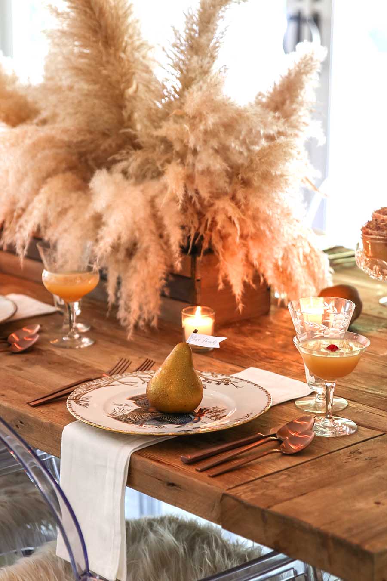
real distance the copper spoon at pixel (277, 435) to the copper fork at pixel (70, 386) ... 0.33 metres
which farther the copper fork at pixel (70, 386) vs the spot at (171, 475) ... The copper fork at pixel (70, 386)
measured distance the spot at (40, 387) to the spot at (7, 365) ... 0.12 metres
the copper spoon at pixel (277, 435)/the spot at (128, 128) farther from lens ... The spot at (128, 128)
estimated depth of the spot at (7, 365) ... 1.73 metres
Distance (the spot at (128, 128), the spot at (171, 475)) ... 0.85 metres
